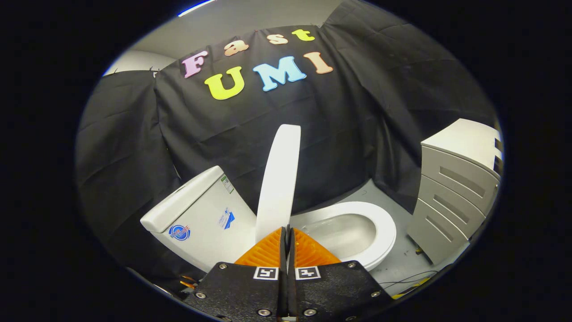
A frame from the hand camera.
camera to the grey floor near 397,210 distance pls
70.3 cm
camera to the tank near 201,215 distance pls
29.3 cm
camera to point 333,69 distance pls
94.0 cm
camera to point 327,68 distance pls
93.6 cm
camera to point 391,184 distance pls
89.2 cm
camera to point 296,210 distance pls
114.3 cm
